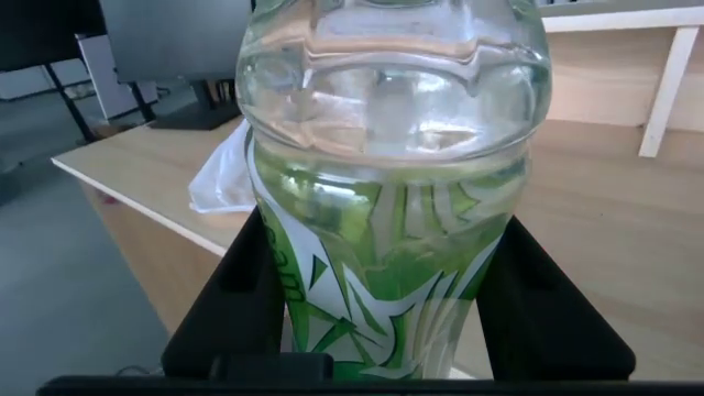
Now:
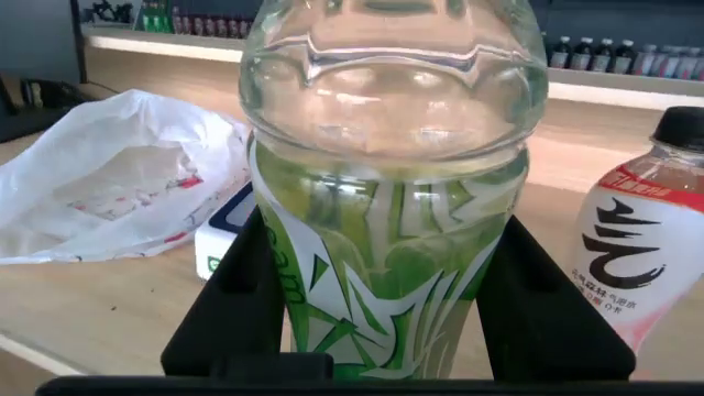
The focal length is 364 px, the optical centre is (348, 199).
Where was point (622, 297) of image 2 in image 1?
out of view
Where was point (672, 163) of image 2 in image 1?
out of view
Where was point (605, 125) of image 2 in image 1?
out of view
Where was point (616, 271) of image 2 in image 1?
out of view
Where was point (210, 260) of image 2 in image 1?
hidden
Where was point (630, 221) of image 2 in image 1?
out of view
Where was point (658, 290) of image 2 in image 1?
out of view
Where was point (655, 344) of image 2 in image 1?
out of view
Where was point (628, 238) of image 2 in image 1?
out of view
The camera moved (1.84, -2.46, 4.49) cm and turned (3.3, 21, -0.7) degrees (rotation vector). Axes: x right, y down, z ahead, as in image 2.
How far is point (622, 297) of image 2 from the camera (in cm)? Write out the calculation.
In image 1: out of view, so can't triangulate
Estimated depth: about 21.5 cm
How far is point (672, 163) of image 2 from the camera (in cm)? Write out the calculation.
In image 1: out of view, so can't triangulate
Estimated depth: about 19.9 cm
